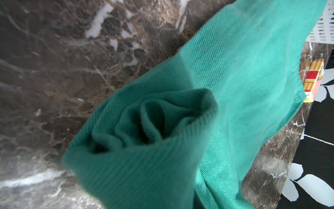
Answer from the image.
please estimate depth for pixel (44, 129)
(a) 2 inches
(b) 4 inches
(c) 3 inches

(c)

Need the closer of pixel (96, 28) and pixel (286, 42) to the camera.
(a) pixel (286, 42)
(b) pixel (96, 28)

(b)

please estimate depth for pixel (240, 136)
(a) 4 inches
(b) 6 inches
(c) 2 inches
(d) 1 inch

(b)

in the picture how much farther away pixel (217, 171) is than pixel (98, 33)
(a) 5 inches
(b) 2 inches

(b)

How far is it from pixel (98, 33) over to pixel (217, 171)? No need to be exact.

7 inches

